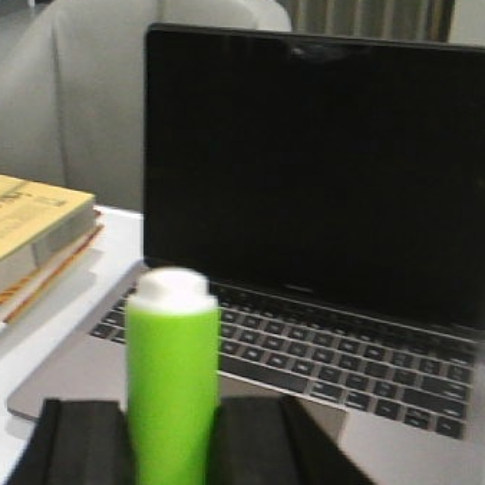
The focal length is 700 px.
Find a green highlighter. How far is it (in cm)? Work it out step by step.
Pixel: (171, 313)
Edge pixels: (134, 445), (207, 445)
Span in pixels = 207 - 134 = 73 px
True span ≈ 1.1 cm
Distance from the camera = focal length × true span / span in pixels = 700 × 1.1 / 73 = 10.5 cm
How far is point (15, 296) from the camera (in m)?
0.565
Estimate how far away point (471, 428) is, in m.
0.455
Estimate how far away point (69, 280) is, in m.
0.640
